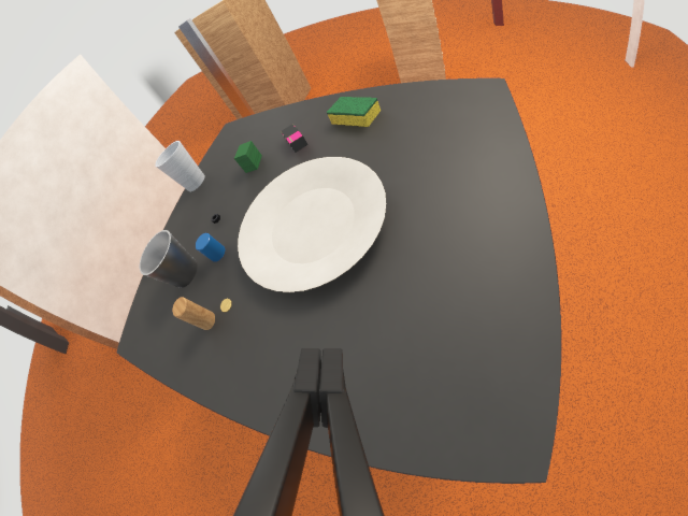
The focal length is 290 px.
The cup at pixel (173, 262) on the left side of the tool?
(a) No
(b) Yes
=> b
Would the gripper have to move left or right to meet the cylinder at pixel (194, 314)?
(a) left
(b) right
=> a
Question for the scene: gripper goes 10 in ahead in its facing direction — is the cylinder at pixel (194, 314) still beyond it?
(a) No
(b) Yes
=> a
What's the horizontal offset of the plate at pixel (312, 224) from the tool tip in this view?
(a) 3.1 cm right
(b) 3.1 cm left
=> b
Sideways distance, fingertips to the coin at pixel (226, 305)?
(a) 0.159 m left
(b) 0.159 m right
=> a
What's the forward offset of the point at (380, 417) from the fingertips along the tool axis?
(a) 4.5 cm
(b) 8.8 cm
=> b
